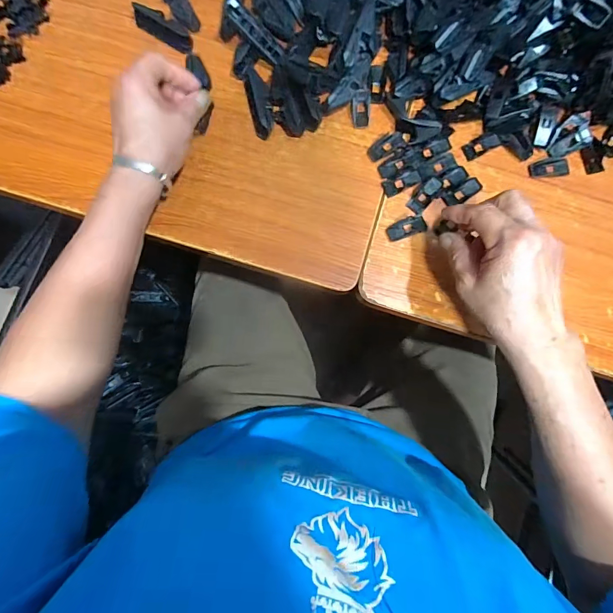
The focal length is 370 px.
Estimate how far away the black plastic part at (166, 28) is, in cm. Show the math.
Opposite edges: (133, 10), (193, 45)
True size ≈ 7.6 cm
Apparent size = sqrt((193 - 133)^2 + (45 - 10)^2) = 69 px
Distance = focal length * true size / apparent size = 370 * 7.6 / 69 = 40.8 cm
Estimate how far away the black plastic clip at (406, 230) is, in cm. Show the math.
Opposite edges: (386, 234), (425, 221)
True size ≈ 4.3 cm
Apparent size = sqrt((425 - 386)^2 + (234 - 221)^2) = 41 px
Distance = focal length * true size / apparent size = 370 * 4.3 / 41 = 38.8 cm
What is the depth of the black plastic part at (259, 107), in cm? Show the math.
Opposite edges: (250, 66), (267, 139)
True size ≈ 7.9 cm
Apparent size = sqrt((267 - 250)^2 + (139 - 66)^2) = 75 px
Distance = focal length * true size / apparent size = 370 * 7.9 / 75 = 39.0 cm
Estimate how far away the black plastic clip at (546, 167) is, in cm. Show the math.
Opposite edges: (527, 169), (569, 167)
True size ≈ 4.4 cm
Apparent size = sqrt((569 - 527)^2 + (169 - 167)^2) = 42 px
Distance = focal length * true size / apparent size = 370 * 4.4 / 42 = 38.8 cm
